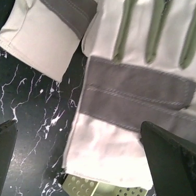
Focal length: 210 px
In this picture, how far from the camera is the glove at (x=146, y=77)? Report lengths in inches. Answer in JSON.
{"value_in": 9.1}

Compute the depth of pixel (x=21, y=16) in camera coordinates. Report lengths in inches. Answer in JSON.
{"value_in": 11.2}

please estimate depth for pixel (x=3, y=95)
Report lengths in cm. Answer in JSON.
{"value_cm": 30.1}

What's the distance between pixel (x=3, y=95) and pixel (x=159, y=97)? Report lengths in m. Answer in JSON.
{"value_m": 0.223}

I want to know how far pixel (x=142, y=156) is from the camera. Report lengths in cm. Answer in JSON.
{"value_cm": 24.1}

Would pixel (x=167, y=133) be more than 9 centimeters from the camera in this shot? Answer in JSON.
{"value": true}

